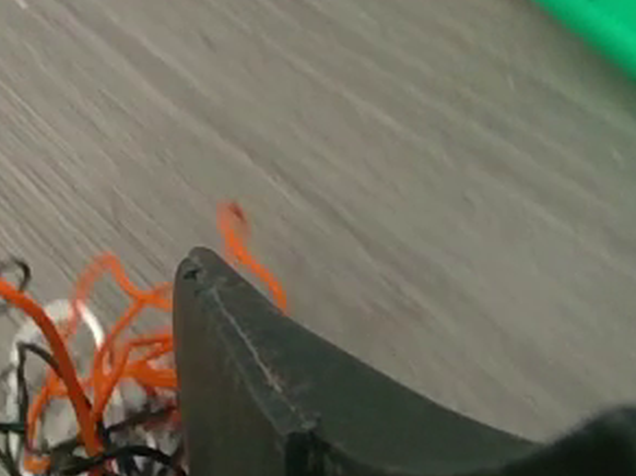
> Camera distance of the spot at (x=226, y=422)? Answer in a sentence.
It's 0.103 m away.
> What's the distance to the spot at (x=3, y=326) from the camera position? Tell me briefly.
Depth: 0.286 m.
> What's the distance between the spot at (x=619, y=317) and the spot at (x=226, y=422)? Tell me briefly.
Roughly 0.189 m in a straight line.
